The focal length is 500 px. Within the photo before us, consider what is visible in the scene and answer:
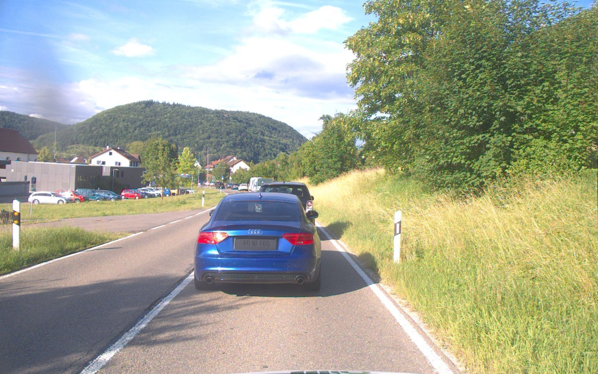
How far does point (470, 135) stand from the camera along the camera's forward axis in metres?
17.0

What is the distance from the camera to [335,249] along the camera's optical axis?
12.3m

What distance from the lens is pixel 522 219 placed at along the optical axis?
9685mm

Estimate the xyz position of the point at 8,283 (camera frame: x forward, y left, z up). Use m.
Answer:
(7.46, 4.38, -1.41)

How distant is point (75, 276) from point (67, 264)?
1.40m

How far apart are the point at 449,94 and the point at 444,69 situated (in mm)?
1239

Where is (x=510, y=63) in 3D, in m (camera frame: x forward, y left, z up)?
(15.62, -6.44, 3.57)

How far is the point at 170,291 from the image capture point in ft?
23.2

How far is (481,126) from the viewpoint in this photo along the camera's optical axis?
17.4 metres

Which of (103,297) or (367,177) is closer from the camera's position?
(103,297)

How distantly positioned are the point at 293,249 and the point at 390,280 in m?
2.34

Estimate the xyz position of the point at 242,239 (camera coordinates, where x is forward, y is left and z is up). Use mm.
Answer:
(6633, 806, -699)

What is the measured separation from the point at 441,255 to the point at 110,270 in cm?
593

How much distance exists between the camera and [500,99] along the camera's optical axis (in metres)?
15.5

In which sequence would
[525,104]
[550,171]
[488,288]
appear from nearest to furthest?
[488,288] → [550,171] → [525,104]

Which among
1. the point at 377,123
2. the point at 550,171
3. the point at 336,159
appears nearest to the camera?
the point at 550,171

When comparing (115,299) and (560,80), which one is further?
(560,80)

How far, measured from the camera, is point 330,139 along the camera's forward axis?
56.6 m

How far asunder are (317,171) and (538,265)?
59.5 m

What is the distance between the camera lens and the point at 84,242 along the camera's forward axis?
39.9 ft

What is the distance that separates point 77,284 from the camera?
298 inches

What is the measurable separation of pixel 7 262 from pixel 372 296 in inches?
249

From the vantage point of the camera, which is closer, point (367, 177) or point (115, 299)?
point (115, 299)
